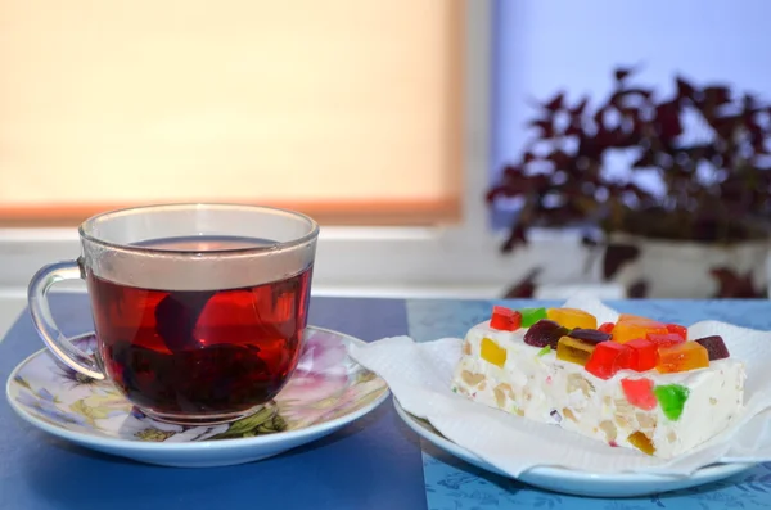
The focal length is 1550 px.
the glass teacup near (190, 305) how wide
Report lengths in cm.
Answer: 8.2 cm
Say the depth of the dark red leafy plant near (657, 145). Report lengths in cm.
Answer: 119.3 cm
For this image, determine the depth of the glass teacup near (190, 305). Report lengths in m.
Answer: 0.566 m
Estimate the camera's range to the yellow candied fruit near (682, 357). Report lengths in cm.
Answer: 57.6 cm
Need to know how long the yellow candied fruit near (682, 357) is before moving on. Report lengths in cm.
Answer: 2.0 cm
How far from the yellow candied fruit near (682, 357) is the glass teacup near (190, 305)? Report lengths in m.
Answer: 0.183 m
